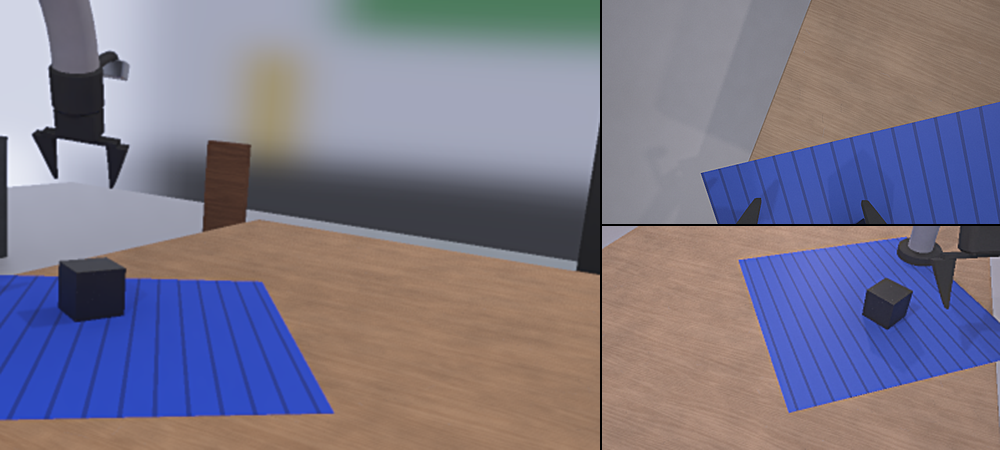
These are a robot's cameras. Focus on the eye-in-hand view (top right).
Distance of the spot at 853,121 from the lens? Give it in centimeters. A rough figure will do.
25 cm.

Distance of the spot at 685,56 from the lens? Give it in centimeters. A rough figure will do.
93 cm.

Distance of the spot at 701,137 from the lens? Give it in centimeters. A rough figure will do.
97 cm.

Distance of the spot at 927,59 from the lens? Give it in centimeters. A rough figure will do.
24 cm.

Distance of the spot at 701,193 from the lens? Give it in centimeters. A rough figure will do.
101 cm.

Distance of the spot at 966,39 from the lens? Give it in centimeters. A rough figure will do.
23 cm.

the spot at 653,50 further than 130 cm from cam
No.

